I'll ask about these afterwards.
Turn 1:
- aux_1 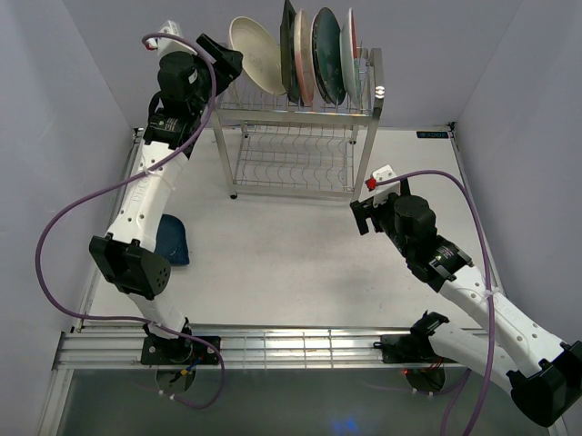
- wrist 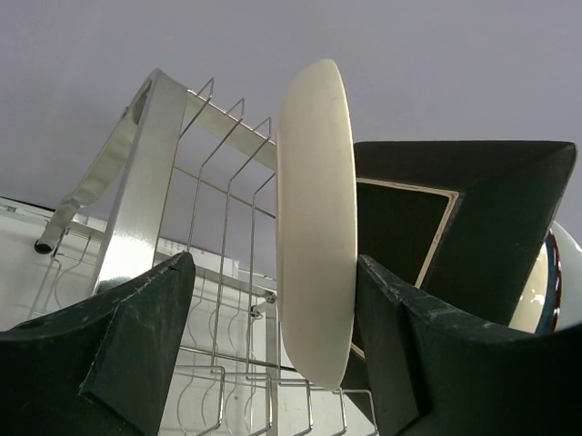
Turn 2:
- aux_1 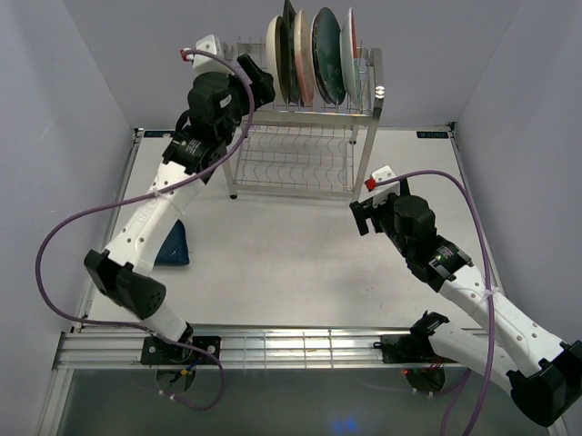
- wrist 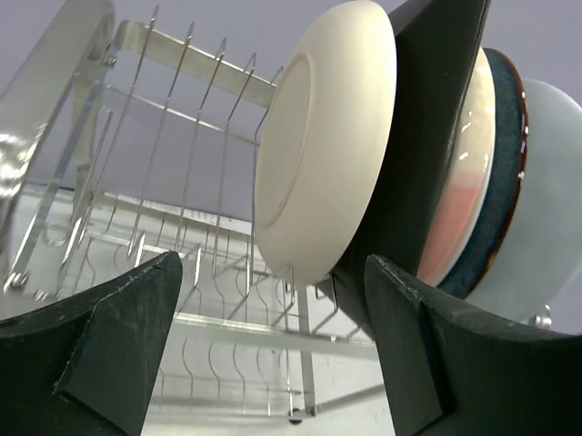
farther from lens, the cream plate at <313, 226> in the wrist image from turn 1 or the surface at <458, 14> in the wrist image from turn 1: surface at <458, 14> in the wrist image from turn 1
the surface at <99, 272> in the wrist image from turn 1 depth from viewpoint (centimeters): 13.0
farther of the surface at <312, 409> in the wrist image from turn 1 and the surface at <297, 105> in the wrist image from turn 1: surface at <312, 409> in the wrist image from turn 1
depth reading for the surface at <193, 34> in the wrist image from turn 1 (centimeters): 34.3
